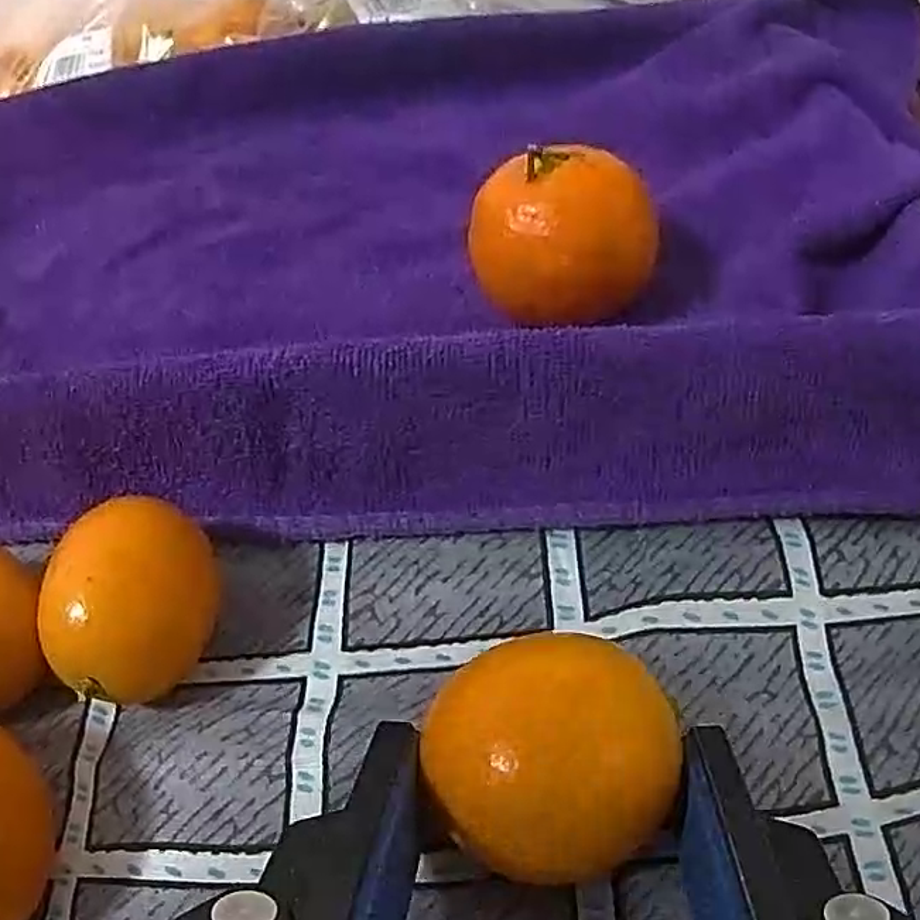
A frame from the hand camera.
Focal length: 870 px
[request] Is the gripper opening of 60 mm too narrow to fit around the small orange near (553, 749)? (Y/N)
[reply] N
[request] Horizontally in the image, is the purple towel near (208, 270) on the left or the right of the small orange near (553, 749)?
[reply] left
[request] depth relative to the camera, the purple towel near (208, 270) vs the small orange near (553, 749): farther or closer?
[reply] farther
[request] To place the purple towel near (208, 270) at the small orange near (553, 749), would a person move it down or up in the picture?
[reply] down
